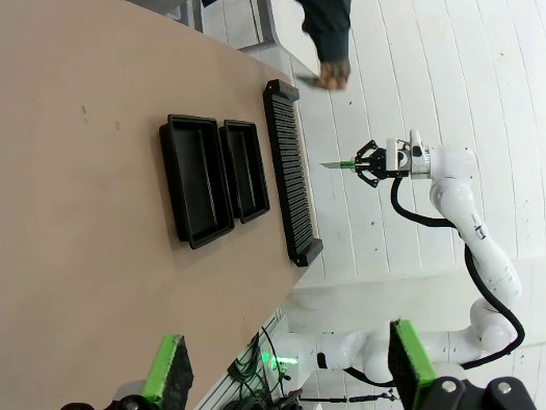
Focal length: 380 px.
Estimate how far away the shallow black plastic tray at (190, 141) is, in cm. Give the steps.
Real span ≈ 18.9 cm
Opposite edges: (185, 116), (207, 241)
Apparent span = √((207 − 185)² + (241 − 116)²) = 127 px
Depth = focal length × real span ÷ apparent span = 380 × 18.9 ÷ 127 = 56.6 cm
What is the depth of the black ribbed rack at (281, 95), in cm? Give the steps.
Real span ≈ 47.6 cm
Opposite edges: (278, 80), (307, 265)
Apparent span = √((307 − 278)² + (265 − 80)²) = 187 px
Depth = focal length × real span ÷ apparent span = 380 × 47.6 ÷ 187 = 96.7 cm
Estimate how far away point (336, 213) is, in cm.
215.0
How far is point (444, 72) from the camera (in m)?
1.869
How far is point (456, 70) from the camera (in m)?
1.849
